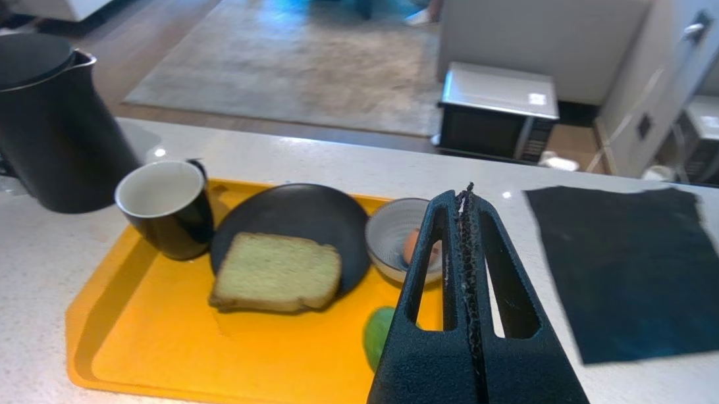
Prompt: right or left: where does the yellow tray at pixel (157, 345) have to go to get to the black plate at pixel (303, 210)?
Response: right

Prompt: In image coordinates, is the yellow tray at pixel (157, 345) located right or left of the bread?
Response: left

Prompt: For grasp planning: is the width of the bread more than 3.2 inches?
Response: yes

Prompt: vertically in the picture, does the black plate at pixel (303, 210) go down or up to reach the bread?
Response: down

